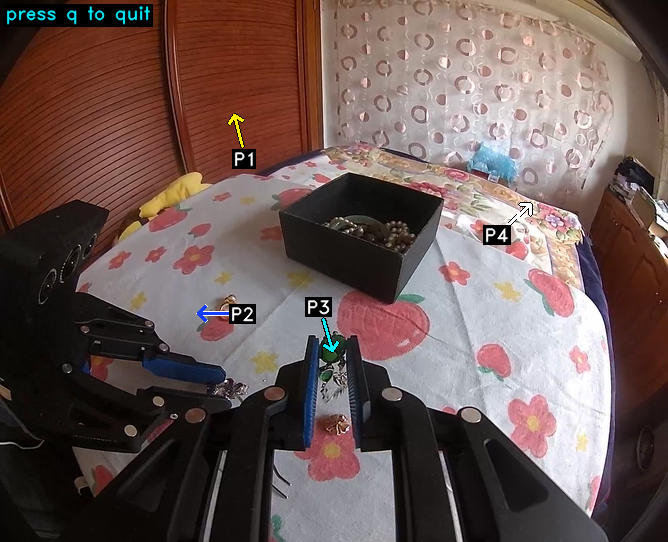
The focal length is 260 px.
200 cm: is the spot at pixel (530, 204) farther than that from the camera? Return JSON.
{"answer": false}
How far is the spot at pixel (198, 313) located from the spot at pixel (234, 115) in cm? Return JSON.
{"answer_cm": 98.8}
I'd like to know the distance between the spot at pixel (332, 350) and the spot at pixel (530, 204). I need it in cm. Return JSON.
{"answer_cm": 136.1}
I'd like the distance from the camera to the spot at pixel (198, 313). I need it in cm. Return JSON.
{"answer_cm": 22.2}
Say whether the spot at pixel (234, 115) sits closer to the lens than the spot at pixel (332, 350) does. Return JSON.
{"answer": false}
